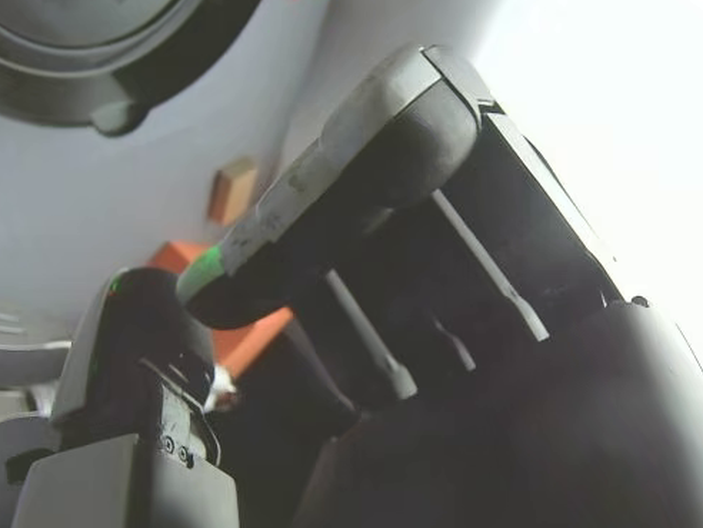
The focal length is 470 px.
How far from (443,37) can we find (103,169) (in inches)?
8.83

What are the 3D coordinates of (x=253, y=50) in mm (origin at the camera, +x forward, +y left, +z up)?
(318, 59, 132)

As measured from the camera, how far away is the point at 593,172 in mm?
317

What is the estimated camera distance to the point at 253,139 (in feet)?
1.287

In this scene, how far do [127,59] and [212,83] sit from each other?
0.076m

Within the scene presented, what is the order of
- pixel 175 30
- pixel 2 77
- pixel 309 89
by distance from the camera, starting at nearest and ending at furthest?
1. pixel 2 77
2. pixel 175 30
3. pixel 309 89

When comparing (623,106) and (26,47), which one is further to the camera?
(623,106)

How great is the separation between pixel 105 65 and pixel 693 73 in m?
0.307

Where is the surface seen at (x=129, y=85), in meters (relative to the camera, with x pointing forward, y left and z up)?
(0.239, 0.101, 0.081)

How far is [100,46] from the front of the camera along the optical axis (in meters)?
0.225

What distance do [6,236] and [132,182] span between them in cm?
7.4

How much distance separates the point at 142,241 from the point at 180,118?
0.110 metres

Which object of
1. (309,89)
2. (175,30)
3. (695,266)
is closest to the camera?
(175,30)

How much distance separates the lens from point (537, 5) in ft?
0.929

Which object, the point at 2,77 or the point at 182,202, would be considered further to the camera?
the point at 182,202

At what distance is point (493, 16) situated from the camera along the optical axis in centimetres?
29.9

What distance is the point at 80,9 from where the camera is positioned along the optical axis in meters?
0.207

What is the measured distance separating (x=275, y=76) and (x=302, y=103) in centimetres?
5.1

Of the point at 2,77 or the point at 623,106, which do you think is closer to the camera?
the point at 2,77

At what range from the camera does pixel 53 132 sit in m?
0.247

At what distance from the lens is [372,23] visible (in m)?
0.341

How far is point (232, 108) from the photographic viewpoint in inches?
13.51

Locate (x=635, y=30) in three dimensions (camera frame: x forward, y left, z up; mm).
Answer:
(264, -163, 135)
